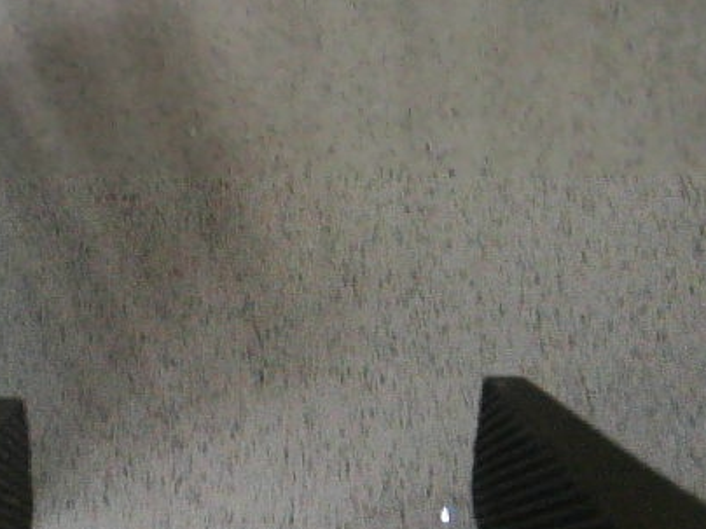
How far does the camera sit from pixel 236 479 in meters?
0.38

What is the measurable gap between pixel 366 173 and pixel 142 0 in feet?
0.77

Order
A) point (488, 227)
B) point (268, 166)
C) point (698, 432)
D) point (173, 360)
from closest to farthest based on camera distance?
point (698, 432)
point (173, 360)
point (488, 227)
point (268, 166)

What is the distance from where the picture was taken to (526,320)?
411mm

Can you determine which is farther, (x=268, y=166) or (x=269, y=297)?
(x=268, y=166)

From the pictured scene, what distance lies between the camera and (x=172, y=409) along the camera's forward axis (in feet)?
1.30

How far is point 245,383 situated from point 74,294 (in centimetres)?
11.0

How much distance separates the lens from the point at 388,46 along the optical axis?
53.4 cm

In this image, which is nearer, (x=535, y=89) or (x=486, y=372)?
(x=486, y=372)

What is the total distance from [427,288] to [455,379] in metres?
0.05

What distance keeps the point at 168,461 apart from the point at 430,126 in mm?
235

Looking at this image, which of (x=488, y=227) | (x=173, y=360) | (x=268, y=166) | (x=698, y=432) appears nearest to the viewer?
(x=698, y=432)

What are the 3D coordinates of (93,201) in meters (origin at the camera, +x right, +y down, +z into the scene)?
(-0.148, -0.036, 0.477)

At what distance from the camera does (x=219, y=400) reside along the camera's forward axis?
399mm

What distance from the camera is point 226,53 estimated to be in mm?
543

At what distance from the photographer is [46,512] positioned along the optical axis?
0.37 metres

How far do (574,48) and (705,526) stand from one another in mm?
472

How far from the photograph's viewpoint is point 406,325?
1.361 feet

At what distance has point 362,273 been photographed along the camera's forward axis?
0.43 meters

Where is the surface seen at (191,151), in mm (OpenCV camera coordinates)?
(-95, -67, 495)

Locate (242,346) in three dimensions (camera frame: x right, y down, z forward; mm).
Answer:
(-54, 40, 414)

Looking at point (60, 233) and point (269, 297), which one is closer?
point (269, 297)

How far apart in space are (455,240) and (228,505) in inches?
6.78
